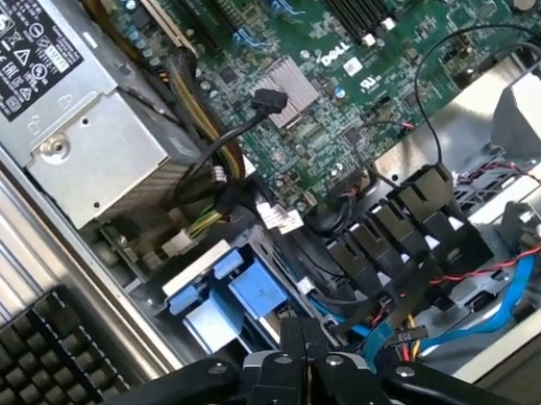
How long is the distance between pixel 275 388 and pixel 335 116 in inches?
11.73

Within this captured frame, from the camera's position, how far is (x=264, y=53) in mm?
355

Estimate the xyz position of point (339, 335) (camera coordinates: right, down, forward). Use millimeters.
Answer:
(45, 88, 266)

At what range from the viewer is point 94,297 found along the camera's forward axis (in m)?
0.386

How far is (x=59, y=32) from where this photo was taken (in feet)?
0.680

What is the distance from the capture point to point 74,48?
208mm

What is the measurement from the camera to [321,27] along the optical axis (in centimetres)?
35.5

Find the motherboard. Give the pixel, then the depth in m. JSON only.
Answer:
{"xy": [378, 97], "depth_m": 0.358}

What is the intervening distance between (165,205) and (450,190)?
0.721ft

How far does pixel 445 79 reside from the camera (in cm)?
35.8

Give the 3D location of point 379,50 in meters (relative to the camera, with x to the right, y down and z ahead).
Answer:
(0.094, -0.131, 0.356)

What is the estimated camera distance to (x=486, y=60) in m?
0.354

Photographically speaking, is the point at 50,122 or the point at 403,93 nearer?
the point at 50,122

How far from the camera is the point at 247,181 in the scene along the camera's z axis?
31.1cm

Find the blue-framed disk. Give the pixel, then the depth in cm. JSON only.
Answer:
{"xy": [249, 292], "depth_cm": 22.4}

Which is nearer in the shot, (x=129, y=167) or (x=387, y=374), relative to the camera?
(x=387, y=374)

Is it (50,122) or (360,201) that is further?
(360,201)

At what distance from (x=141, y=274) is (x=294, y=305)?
91mm

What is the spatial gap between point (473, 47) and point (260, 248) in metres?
0.267
